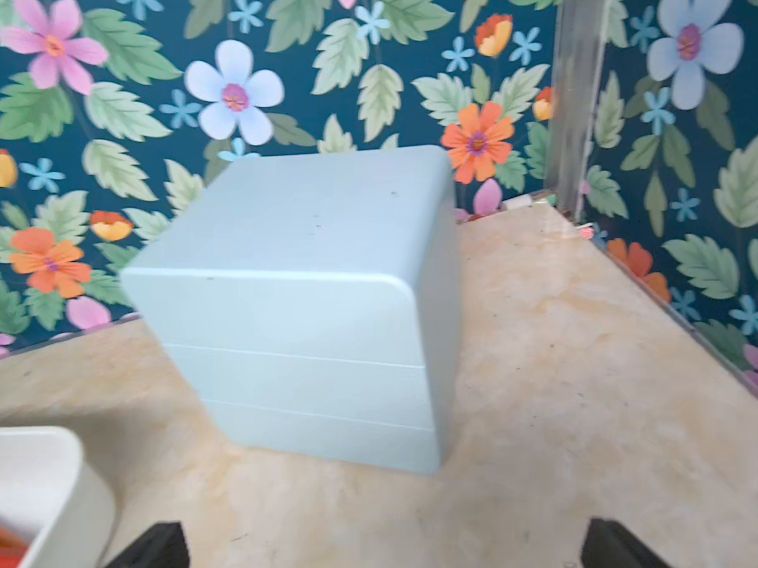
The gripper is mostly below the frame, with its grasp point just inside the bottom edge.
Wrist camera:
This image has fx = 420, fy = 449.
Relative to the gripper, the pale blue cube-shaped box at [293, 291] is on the left.
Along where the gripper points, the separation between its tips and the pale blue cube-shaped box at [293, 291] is 5.0 inches.
